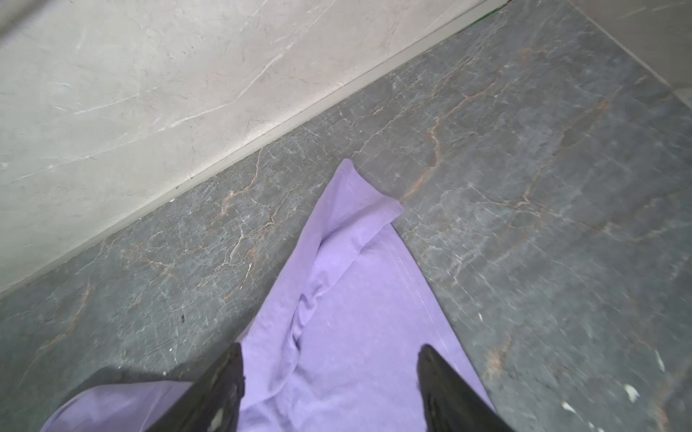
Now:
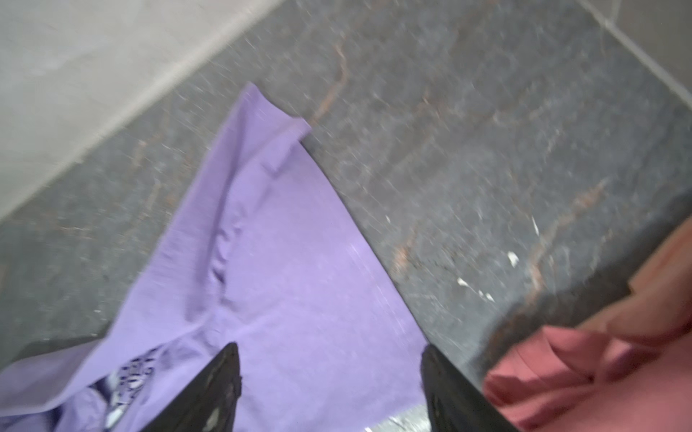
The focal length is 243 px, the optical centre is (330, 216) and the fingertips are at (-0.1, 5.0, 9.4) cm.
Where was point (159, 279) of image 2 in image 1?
[254, 350]
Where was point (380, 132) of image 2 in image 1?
[475, 223]
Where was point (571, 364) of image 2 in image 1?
out of view
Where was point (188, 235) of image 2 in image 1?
[282, 306]
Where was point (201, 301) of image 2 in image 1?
[280, 369]
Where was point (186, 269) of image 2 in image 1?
[276, 340]
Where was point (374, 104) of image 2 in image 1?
[468, 194]
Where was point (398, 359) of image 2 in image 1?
out of view
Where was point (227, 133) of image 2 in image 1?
[320, 202]
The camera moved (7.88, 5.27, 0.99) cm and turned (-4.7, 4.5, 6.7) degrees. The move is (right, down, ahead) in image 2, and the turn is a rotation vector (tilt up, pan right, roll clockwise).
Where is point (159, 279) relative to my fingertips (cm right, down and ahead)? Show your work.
In image 1: (254, 350)
Lens distortion: small
Without the rotation = (254, 350) rotated by (4.7, -4.5, -6.7) degrees = (251, 337)
Parallax in x = 251 − 159 = 92 px
Pixels from centre = 251 − 330 = -79 px
Depth = (focal length × move right − pixels from centre × move ahead) ÷ parallax = (243 × 7.88 − (-79) × 0.99) ÷ 92 = (1914.84 − (-78.21)) ÷ 92 = 1993.05 ÷ 92 = 21.7 cm
Right of the camera ≈ -15.3 cm
Down from the camera ≈ 5.3 cm
Offset = (right, down, depth) − fingertips = (-15.3, 5.3, 21.7) − (-0.1, 5.0, 9.4) = (-15.2, 0.3, 12.3) cm
Is that point where the fingertips would close? no
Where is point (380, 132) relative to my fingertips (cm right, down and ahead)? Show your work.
In image 1: (475, 223)
Lens distortion: small
Without the rotation = (475, 223) rotated by (4.7, -4.5, -6.7) degrees = (449, 188)
Parallax in x = 449 − 380 = 69 px
Pixels from centre = 449 − 330 = 119 px
Depth = (focal length × move right − pixels from centre × move ahead) ÷ parallax = (243 × 7.88 − 119 × 0.99) ÷ 69 = (1914.84 − 117.81) ÷ 69 = 1797.03 ÷ 69 = 26.0 cm
Right of the camera ≈ 5.4 cm
Down from the camera ≈ -8.4 cm
Offset = (right, down, depth) − fingertips = (5.4, -8.4, 26.0) − (-0.1, 5.0, 9.4) = (5.5, -13.4, 16.6) cm
Is that point where the fingertips would close? no
